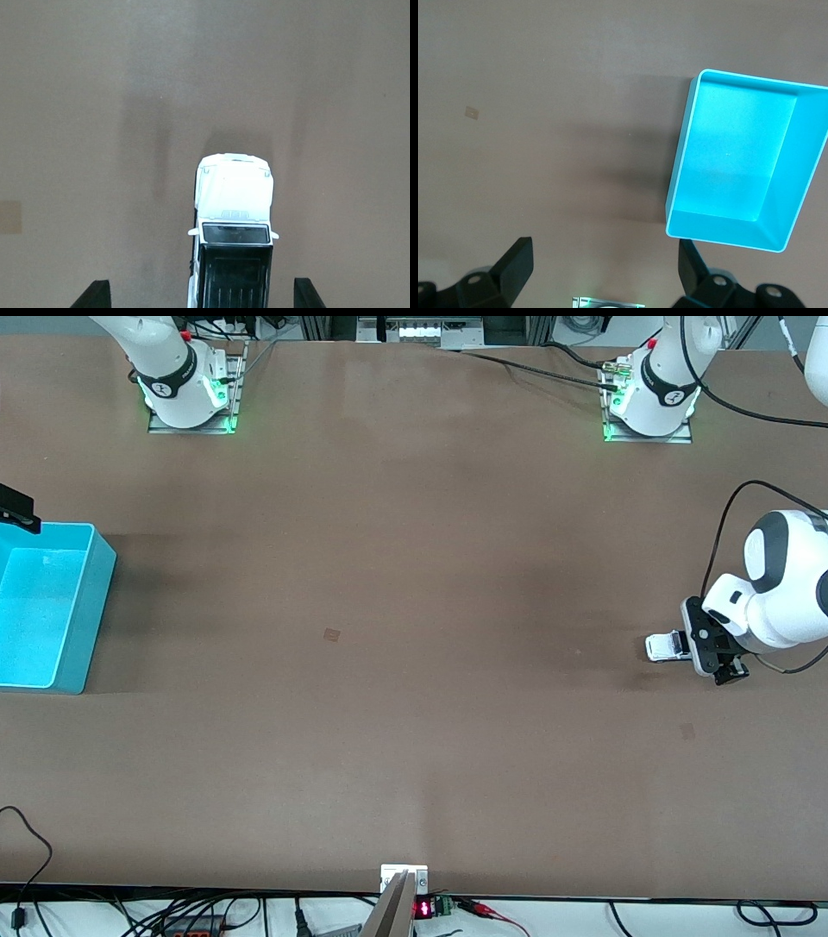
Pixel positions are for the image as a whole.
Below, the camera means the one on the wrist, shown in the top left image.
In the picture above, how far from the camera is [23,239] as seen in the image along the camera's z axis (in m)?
0.218

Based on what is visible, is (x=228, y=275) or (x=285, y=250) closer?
(x=228, y=275)

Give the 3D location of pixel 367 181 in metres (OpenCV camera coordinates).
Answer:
(0.124, 0.021, 0.229)

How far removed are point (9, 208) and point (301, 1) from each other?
0.248 meters

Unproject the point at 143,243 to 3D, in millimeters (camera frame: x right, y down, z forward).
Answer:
(-44, 64, 223)

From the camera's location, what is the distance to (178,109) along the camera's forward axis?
0.720ft

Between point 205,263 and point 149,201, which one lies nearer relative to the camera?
point 205,263

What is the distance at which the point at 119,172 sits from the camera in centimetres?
22.0

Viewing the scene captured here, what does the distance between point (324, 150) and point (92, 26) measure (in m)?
0.183

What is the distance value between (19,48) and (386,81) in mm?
258

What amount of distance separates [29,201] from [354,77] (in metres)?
0.247

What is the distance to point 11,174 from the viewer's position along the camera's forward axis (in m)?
0.216

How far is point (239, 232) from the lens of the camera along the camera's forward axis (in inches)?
7.13

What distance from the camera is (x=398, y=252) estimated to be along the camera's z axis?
0.764 ft

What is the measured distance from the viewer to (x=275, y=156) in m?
0.224

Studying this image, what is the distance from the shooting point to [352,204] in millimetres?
229

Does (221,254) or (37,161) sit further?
(37,161)
